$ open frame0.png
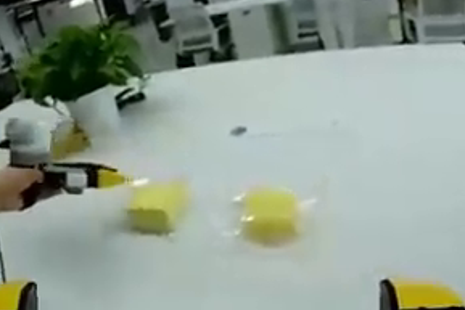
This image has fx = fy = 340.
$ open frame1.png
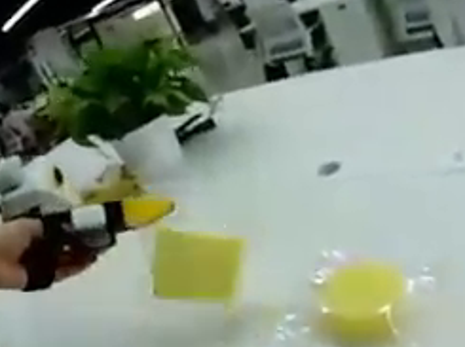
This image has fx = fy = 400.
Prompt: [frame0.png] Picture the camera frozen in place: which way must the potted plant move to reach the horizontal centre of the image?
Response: right

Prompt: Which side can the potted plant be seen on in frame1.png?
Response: left

